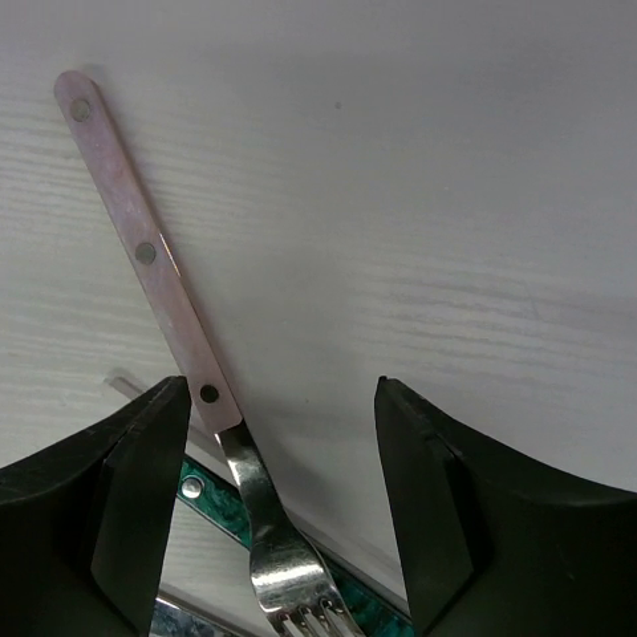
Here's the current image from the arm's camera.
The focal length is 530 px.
Operator: Does the TCP fall short of the slim pink-handled metal utensil located at [76, 92] after 5.5 cm along its heading?
Robot: Yes.
